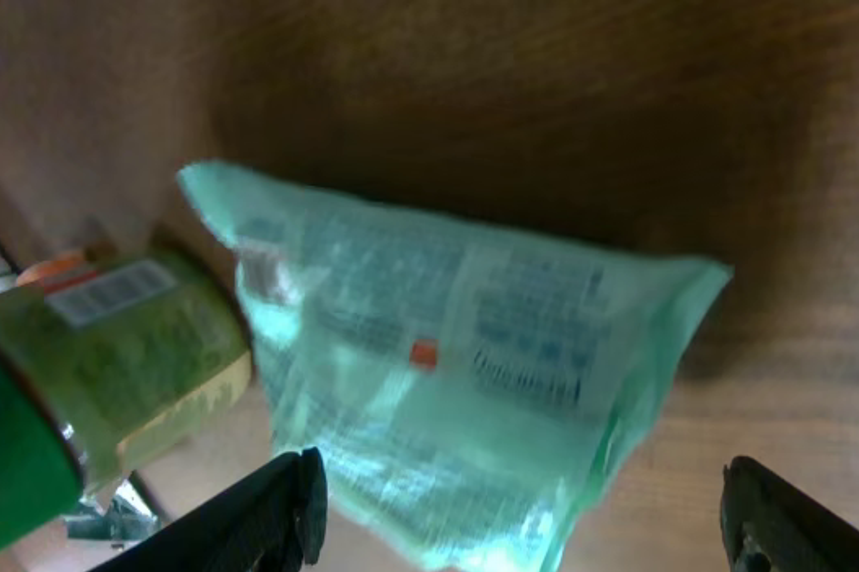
Prompt: How would you describe where the pale green packet is, relative to the fingers, on all three gripper axes, in inches?
Response: 0.3 inches left, then 0.9 inches up, then 0.4 inches forward

